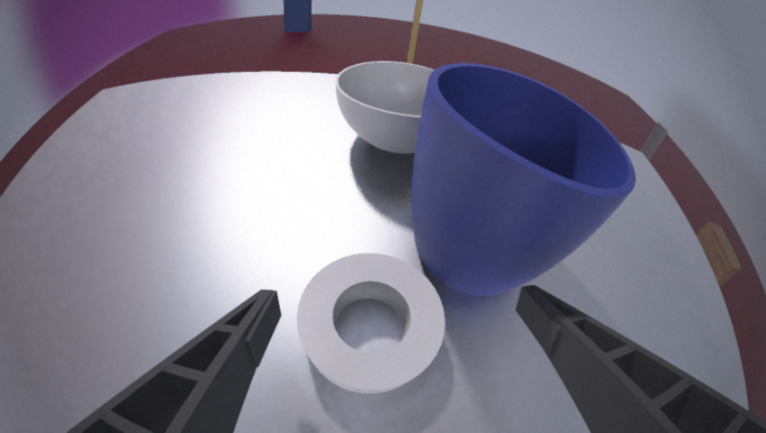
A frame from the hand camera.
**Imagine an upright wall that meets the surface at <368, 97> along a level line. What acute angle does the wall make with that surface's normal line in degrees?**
Around 55°.

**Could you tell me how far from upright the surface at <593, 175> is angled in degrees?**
Around 2°.

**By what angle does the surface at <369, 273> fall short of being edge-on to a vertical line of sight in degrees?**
Around 90°.

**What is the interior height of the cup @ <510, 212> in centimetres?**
Around 8.6 cm.

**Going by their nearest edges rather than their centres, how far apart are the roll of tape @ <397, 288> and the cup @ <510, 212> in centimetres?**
Around 1.0 cm.

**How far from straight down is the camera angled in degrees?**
Around 41°.

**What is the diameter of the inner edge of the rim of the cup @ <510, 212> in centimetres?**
Around 8.9 cm.

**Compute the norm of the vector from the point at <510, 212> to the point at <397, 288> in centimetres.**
Around 6.0 cm.

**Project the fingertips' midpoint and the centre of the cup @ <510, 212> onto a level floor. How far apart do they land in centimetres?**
Around 8.0 cm.

